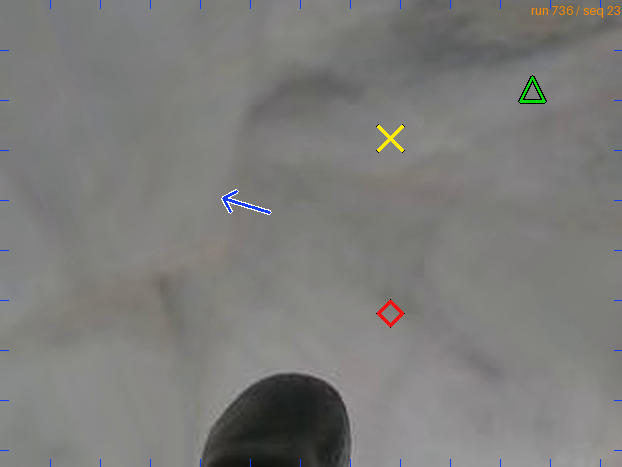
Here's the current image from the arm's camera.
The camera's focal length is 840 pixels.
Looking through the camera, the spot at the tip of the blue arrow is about sixty-nine centimetres away.
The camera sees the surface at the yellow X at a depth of sixty-five centimetres.
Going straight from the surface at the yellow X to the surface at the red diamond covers thirteen centimetres.
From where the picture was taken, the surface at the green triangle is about sixty-two centimetres away.
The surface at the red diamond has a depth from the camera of sixty-five centimetres.
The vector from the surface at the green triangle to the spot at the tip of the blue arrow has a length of twenty-five centimetres.
